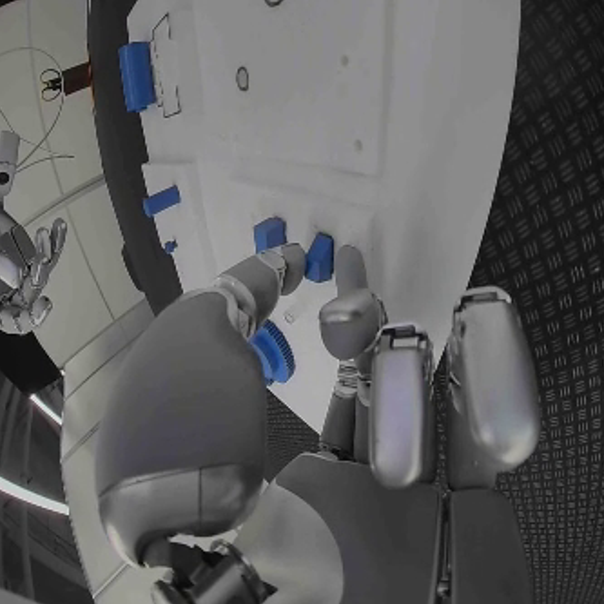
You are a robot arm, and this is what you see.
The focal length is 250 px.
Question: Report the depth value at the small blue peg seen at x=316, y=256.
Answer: 128 millimeters

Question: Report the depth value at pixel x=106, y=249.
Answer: 1785 millimeters

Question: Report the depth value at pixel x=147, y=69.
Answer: 192 millimeters

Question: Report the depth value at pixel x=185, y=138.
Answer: 208 millimeters

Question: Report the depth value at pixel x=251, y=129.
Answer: 139 millimeters

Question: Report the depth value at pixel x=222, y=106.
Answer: 153 millimeters

